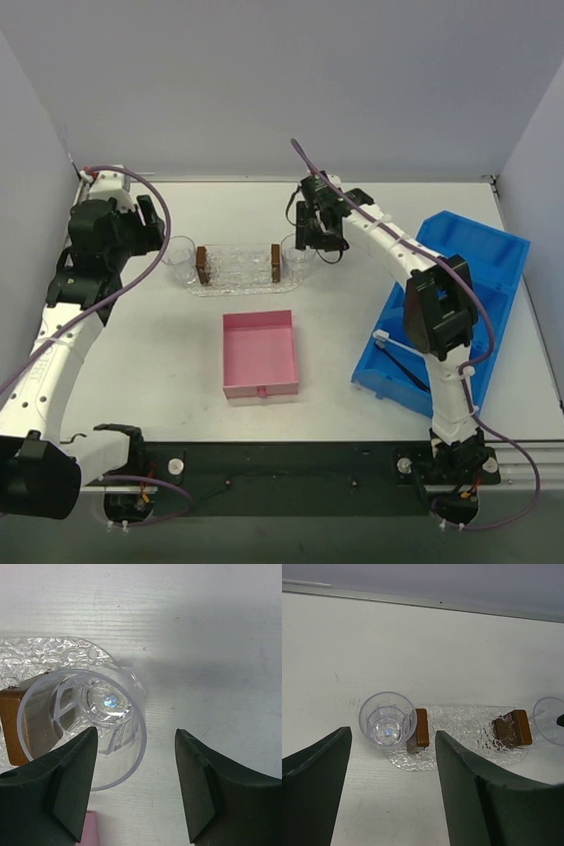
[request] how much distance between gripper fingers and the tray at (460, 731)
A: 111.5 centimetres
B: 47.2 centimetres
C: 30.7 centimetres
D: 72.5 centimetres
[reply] C
